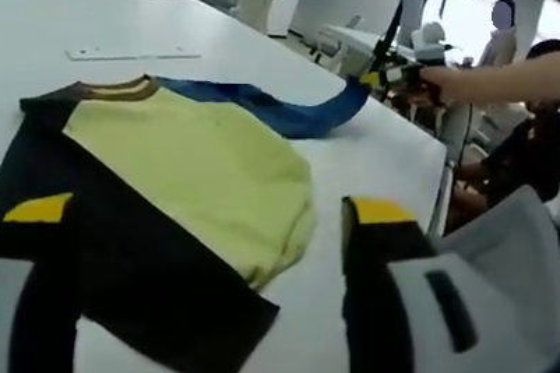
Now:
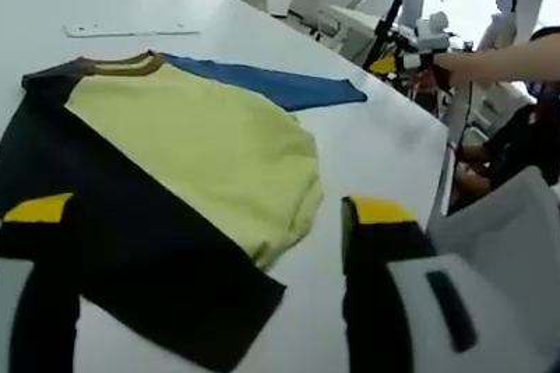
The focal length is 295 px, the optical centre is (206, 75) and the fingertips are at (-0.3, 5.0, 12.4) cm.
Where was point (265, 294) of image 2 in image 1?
[259, 314]
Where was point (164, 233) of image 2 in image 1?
[159, 255]
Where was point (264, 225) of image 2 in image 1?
[258, 249]
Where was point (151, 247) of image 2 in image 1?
[146, 268]
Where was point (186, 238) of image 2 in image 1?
[181, 259]
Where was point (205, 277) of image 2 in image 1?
[199, 297]
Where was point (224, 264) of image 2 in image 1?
[218, 286]
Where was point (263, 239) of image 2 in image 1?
[256, 263]
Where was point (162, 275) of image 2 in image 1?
[157, 295]
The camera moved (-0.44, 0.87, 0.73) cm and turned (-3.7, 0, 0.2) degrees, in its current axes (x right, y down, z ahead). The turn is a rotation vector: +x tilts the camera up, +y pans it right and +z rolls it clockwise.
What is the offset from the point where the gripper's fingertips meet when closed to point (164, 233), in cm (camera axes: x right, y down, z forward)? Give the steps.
Same point in image 1: (159, 255)
Lens distortion: too large to triangulate
Depth by eye ≈ 18.3 cm
Right of the camera ≈ -2.9 cm
Down from the camera ≈ 11.0 cm
From the fingertips = (right, down, depth) − fingertips = (-2.9, 11.0, 18.3) − (-0.3, 5.0, 12.4) = (-2.6, 6.0, 5.9) cm
Is that point where the fingertips would close? no
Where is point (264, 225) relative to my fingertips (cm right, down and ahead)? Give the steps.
Same point in image 1: (258, 249)
Lens distortion: too large to triangulate
Depth by eye ≈ 22.0 cm
Right of the camera ≈ 4.9 cm
Down from the camera ≈ 12.5 cm
From the fingertips = (right, down, depth) − fingertips = (4.9, 12.5, 22.0) − (-0.3, 5.0, 12.4) = (5.2, 7.5, 9.6) cm
Is that point where the fingertips would close? no
